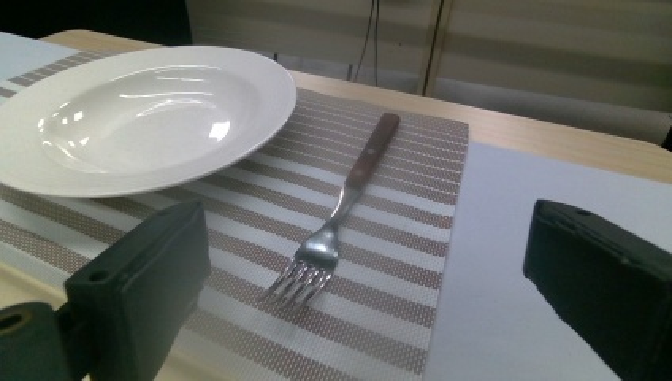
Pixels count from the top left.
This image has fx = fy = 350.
Query: For this image, determine the depth of the point at x=145, y=103. Reply in plain English.
Result: It's roughly 30.1 cm from the lens.
Query: For this image, determine the depth of the fork seen at x=341, y=216. Reply in plain English.
Result: It's roughly 21.6 cm from the lens.
Query: For this image, determine the depth of the point at x=639, y=265. Reply in plain English.
Result: It's roughly 6.3 cm from the lens.
Query: For this image, determine the depth of the point at x=599, y=107. Reply in plain English.
Result: It's roughly 121.5 cm from the lens.
